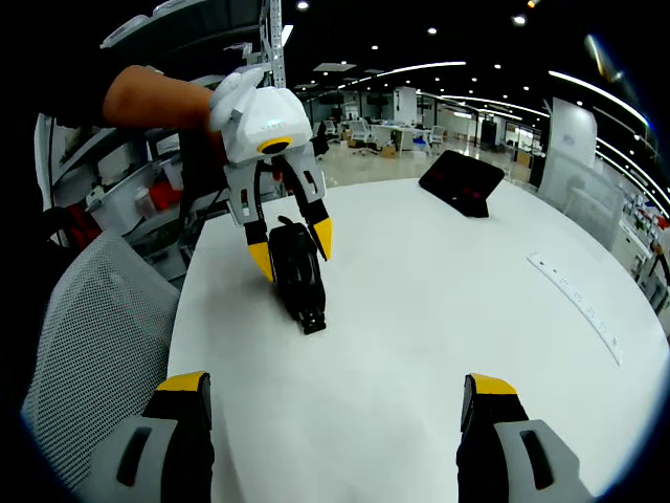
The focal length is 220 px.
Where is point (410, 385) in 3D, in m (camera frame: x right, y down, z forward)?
(0.065, 0.104, 0.169)

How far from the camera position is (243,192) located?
0.194 metres

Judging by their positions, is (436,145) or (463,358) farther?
(436,145)

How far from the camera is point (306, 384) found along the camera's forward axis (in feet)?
0.586

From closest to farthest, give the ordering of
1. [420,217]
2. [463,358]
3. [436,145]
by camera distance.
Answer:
[463,358] < [420,217] < [436,145]

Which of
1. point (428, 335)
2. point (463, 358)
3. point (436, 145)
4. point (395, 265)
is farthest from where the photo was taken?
point (436, 145)

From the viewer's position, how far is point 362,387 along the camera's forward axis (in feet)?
0.568

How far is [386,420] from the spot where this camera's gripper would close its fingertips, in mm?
76

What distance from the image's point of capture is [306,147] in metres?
0.199

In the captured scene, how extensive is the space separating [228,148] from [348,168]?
341.7 centimetres

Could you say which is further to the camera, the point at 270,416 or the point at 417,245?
the point at 417,245

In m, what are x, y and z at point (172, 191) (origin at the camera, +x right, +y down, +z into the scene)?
(-0.948, -0.435, 0.955)

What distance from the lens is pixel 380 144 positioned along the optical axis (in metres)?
3.898

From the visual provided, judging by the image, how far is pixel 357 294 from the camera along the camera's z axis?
262 mm

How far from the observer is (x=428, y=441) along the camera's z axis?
0.412 feet

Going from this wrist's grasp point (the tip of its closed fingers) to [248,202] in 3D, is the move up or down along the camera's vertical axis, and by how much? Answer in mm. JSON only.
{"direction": "up", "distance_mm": 124}

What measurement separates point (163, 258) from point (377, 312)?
4.852 ft

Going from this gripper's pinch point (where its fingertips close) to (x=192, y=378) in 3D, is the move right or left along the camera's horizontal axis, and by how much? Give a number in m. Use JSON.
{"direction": "left", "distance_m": 0.079}

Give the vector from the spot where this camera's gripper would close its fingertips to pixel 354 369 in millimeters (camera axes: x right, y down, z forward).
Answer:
(11, 32, 62)

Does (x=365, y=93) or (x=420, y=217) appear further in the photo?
(x=365, y=93)

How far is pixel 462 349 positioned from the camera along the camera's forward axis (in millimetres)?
188

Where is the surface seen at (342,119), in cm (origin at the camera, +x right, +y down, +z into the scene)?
(12.6, -361.9, 458.9)

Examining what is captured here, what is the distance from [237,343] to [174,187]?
118.8cm

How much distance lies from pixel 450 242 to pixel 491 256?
7.5 cm

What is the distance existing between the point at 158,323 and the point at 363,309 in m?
0.281

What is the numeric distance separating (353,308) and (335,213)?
0.247 m

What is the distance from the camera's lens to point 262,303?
0.261 metres
